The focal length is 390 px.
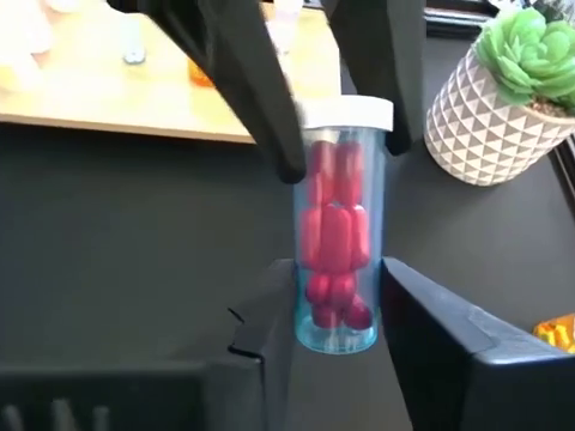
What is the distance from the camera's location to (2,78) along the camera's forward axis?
1.185 feet

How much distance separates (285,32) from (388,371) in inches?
14.29

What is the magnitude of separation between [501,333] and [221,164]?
0.375 meters

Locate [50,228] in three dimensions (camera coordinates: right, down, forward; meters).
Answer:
(-0.215, 0.011, 0.365)

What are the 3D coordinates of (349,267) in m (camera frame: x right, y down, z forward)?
(0.015, 0.013, 0.096)

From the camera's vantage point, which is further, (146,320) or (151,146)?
(151,146)

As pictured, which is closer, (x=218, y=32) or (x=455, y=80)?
(x=218, y=32)

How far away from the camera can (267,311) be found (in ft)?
0.243

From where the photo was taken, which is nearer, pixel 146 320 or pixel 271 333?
pixel 271 333

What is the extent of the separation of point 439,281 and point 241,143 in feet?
0.835

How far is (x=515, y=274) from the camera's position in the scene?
0.399 meters

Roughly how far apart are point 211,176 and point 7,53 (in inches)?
7.78

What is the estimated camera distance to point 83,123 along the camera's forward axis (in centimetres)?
36.6

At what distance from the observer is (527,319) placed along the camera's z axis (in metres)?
0.380

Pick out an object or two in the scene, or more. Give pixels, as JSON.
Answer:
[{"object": "clear bluish medicine bottle", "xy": [337, 240]}]

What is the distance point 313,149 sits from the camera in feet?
0.306

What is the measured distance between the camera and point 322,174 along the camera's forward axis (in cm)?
9.3

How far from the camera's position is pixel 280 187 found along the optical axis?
0.411m
